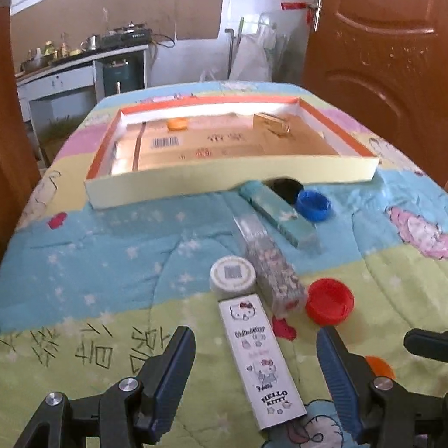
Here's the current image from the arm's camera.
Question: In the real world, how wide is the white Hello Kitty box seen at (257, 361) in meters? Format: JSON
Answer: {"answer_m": 0.025}

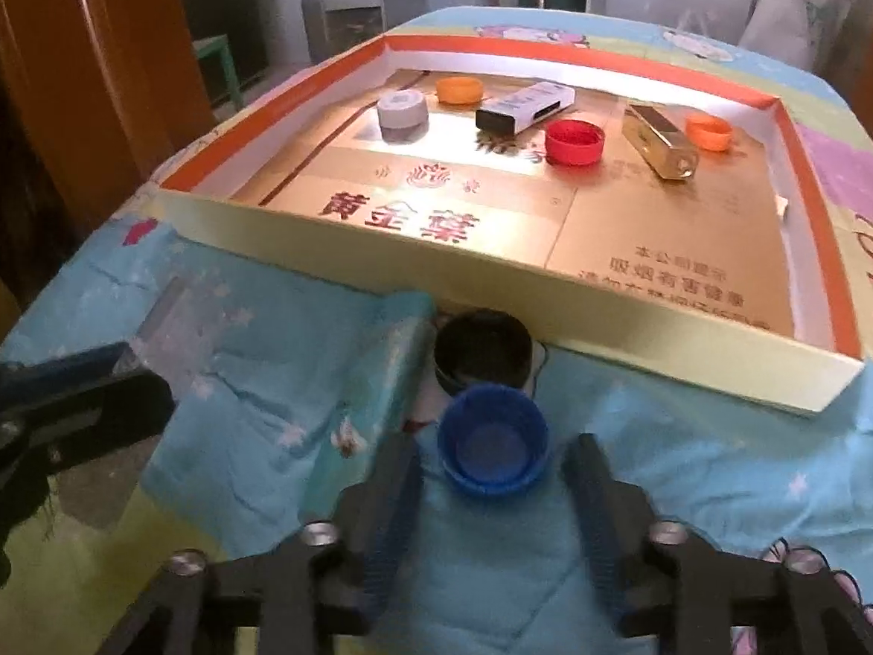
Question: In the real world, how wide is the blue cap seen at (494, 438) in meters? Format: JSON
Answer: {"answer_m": 0.030}

